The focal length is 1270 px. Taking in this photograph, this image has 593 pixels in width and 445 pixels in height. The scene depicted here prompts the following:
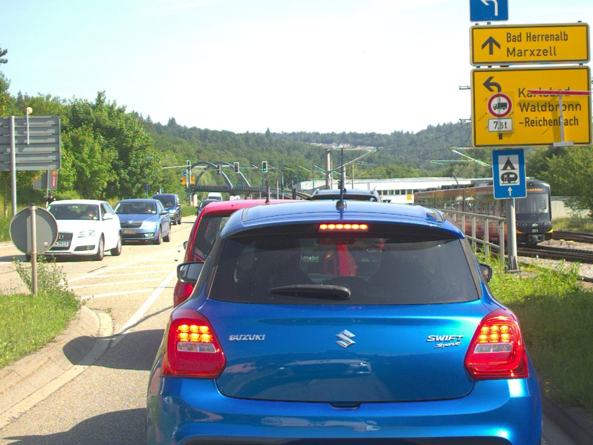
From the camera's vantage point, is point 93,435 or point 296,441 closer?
point 296,441

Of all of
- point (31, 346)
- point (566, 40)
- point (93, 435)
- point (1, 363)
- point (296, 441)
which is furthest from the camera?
point (566, 40)

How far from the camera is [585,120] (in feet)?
62.7

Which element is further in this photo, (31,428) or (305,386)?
(31,428)

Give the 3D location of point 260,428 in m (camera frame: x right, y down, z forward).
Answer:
(-0.15, 0.84, 5.19)

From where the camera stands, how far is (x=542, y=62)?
62.9 feet

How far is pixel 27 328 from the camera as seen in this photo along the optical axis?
12161 millimetres

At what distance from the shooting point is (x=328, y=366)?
5215 millimetres

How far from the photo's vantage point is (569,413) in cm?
831

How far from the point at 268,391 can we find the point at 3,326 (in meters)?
7.30

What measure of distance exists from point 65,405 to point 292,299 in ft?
14.3

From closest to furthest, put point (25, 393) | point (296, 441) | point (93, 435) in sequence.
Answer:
point (296, 441), point (93, 435), point (25, 393)

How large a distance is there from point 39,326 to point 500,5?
977 centimetres

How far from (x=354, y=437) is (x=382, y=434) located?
0.12 meters

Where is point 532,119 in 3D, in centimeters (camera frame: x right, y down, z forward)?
(355, -153, 1917)

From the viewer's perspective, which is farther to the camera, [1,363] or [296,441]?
[1,363]

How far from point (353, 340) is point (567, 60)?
1467 cm

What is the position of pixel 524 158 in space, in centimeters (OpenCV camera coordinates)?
(345, -96, 1922)

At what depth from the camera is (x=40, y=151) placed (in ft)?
198

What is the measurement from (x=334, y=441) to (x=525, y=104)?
1454 cm

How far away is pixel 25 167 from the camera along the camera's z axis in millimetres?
59966

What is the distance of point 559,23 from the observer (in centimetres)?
1939

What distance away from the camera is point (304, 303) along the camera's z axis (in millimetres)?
5502
